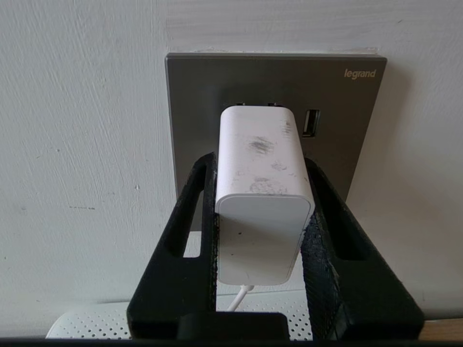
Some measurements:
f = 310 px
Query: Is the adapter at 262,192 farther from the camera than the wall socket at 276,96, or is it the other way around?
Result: Of the two, the adapter at 262,192 and the wall socket at 276,96, the farther is the wall socket.
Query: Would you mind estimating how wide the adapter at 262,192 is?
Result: A gripper closing on the adapter at 262,192 needs an opening of about 3.0 cm.
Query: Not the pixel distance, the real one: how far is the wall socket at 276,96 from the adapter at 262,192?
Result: The wall socket at 276,96 and the adapter at 262,192 are 5.3 cm apart.
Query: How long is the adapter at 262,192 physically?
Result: The longest visible dimension of the adapter at 262,192 is 7.1 cm.
